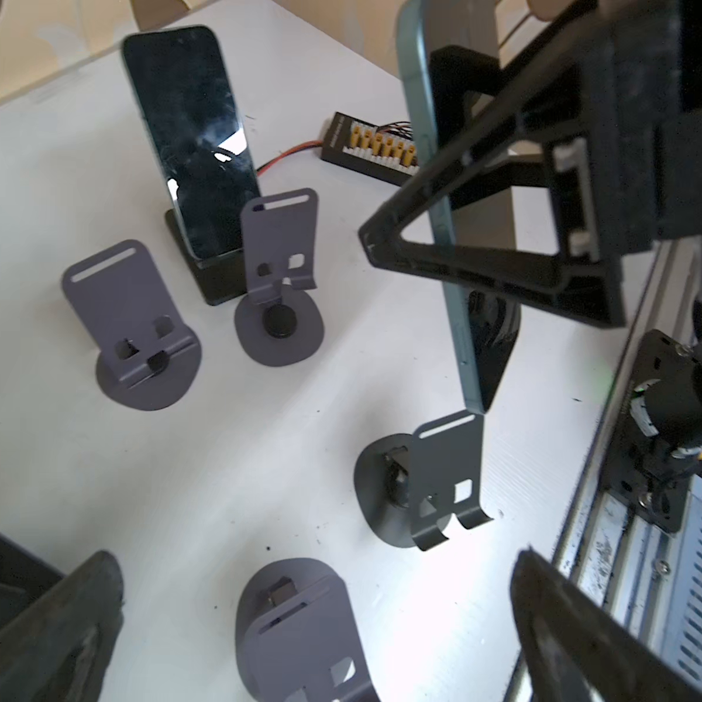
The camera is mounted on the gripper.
From the wrist cam's viewpoint, getting the tool on the teal-edged phone seen at 461,324 means going up.
The TCP must translate sideways to align with the teal-edged phone seen at 461,324, by 5 cm to the right.
Aligning the TCP with the grey phone stand seen at 447,481 requires a shift to the right.
In the pointing direction, the distance still to close between the jaws and the grey phone stand seen at 447,481 is 13 cm.
